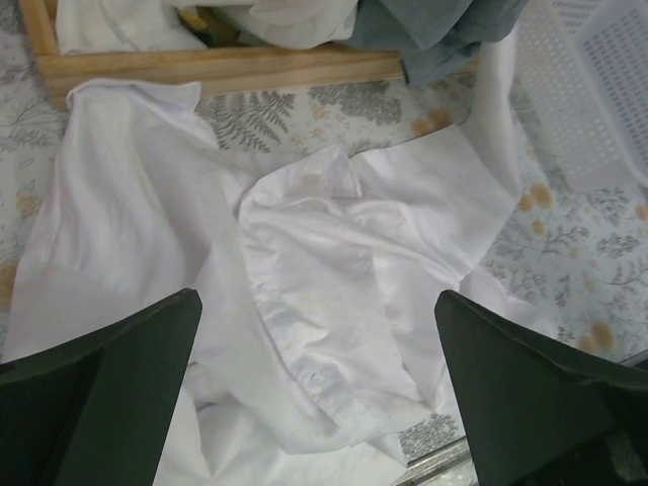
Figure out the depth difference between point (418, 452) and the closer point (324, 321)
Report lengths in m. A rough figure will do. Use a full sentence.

Taking point (324, 321) as the reference, point (418, 452) is farther away by 0.06 meters.

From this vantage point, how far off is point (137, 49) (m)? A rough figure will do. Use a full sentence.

Relative to the camera, point (137, 49) sits at a depth of 0.37 meters.

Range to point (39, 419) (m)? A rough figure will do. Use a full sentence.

The z-distance from the camera to point (39, 419) is 0.07 meters.

